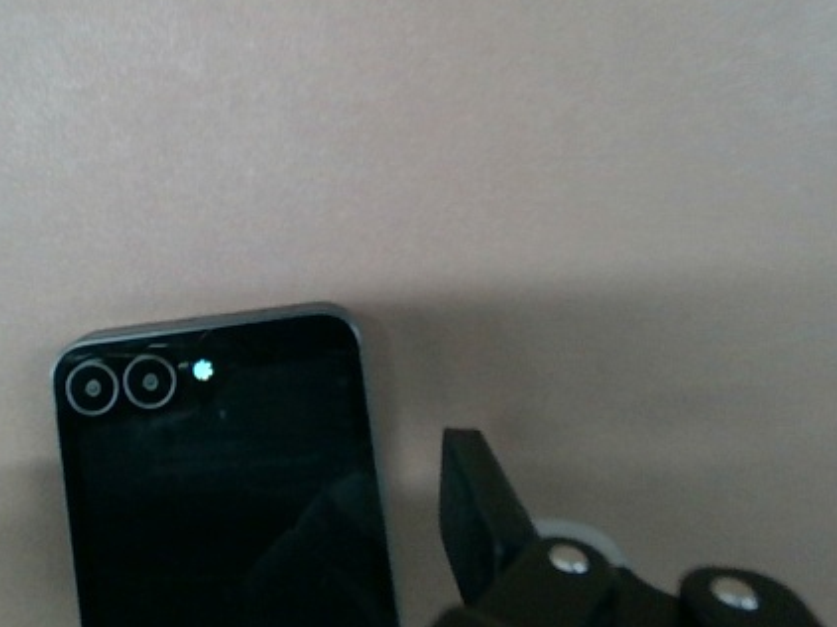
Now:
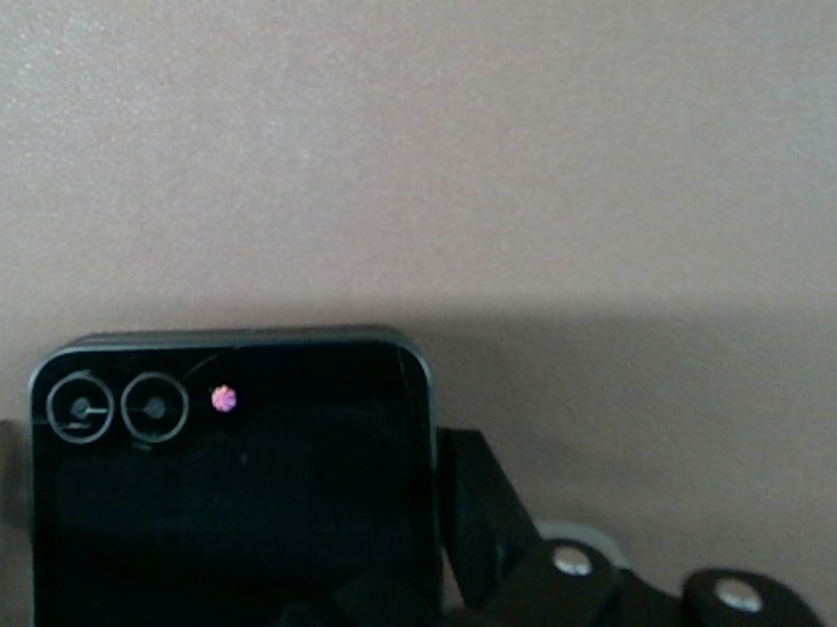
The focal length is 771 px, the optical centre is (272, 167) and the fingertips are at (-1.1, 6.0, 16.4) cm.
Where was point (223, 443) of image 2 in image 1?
[205, 404]
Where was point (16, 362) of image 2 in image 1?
[38, 359]
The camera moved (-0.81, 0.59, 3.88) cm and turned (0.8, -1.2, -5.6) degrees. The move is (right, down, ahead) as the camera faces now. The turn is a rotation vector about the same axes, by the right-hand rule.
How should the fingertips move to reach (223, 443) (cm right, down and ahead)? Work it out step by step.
In image 1: (205, 404)
Lens distortion: small
Without the rotation = (205, 404) rotated by (-0.8, 1.2, 5.6) degrees = (198, 408)
Disparity in y = 408 - 443 = -35 px
Pixels from centre = 408 - 167 = 241 px
Depth = (focal length × move down - pixels from centre × move ahead) / disparity = (771 × 0.59 - 241 × 3.88) / (-35) = (454.89 - 935.08) / (-35) = -480.19 / (-35) = 13.7 cm
Right of the camera = (x - centre x) × depth / focal length = (223 - 272) × 13.7 / 771 = -0.9 cm
Down from the camera = (y - centre y) × depth / focal length = (443 - 167) × 13.7 / 771 = 4.9 cm
Offset = (right, down, depth) - fingertips = (-0.9, 4.9, 13.7) - (-1.1, 6.0, 16.4) = (0.2, -1.1, -2.7) cm
Would the fingertips close on that exact spot? maybe
